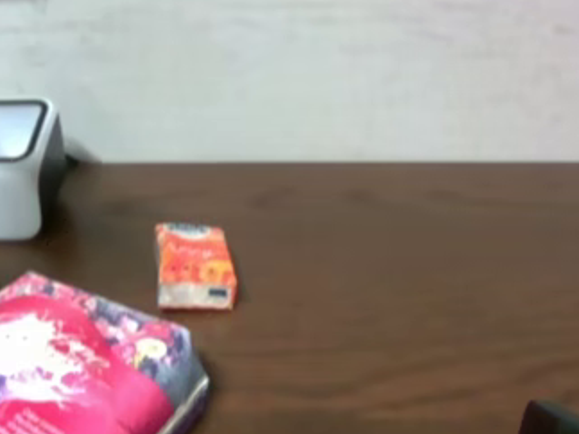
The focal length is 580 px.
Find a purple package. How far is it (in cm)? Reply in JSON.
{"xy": [51, 390], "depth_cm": 25.5}
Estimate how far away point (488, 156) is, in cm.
58.9
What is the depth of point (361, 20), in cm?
52.9
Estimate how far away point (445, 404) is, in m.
0.316
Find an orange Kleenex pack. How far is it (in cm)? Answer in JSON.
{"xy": [194, 260], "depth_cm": 38.7}
